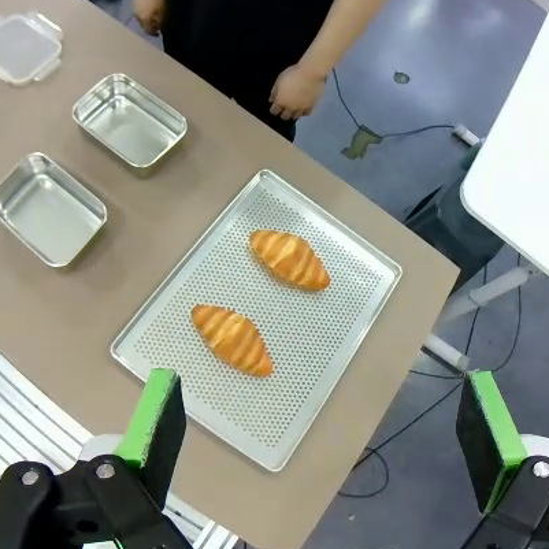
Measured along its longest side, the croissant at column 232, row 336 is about 12.8 centimeters.
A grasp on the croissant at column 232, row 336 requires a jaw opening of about 7.0 centimeters.
